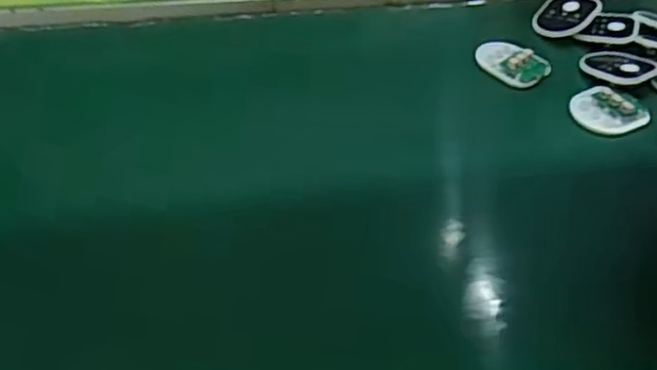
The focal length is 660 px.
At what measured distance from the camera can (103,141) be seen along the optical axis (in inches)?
26.10

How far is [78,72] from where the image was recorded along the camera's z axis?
641 mm

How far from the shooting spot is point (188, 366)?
69.1cm

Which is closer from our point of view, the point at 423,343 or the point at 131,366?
the point at 131,366

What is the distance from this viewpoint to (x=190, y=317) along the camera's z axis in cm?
70.5

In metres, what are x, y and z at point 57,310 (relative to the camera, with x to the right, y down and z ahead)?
(-0.248, 0.115, 0.599)

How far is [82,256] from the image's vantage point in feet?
2.06

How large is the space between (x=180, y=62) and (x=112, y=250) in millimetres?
226

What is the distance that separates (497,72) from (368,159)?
0.32 m

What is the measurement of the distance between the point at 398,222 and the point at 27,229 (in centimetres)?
42.7

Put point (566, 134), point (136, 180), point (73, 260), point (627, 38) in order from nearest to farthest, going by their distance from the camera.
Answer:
point (566, 134) → point (627, 38) → point (73, 260) → point (136, 180)

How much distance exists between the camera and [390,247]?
0.81 m

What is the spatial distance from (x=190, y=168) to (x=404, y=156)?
272mm

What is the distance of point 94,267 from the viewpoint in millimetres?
638

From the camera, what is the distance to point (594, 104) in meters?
0.50

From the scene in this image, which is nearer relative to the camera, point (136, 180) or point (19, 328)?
point (19, 328)

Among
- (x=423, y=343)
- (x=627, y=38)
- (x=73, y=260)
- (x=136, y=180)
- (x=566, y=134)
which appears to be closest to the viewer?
(x=566, y=134)

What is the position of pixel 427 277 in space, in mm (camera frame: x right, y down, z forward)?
(120, 112, 795)

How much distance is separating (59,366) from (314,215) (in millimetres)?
334

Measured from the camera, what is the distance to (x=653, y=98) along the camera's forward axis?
520 millimetres

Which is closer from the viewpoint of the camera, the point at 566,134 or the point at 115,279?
the point at 566,134

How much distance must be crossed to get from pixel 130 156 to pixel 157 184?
4.2 cm

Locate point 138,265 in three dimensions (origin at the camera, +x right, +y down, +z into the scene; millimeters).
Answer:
(-196, 83, 677)
